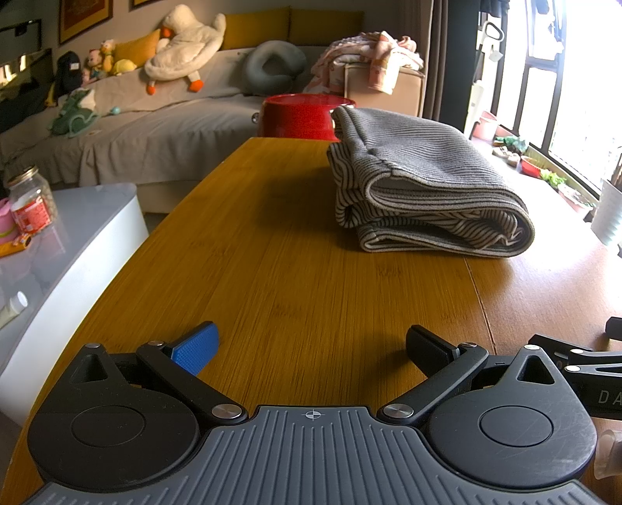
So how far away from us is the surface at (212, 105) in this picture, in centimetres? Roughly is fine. Close to 108 centimetres.
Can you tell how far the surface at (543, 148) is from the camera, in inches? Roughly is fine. Its depth is about 84 inches.
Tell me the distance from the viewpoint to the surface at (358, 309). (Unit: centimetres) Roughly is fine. 18 centimetres.
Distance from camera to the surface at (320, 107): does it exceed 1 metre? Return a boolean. false
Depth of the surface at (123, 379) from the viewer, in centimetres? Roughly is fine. Looks like 7 centimetres.
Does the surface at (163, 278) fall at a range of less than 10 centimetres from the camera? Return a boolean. false
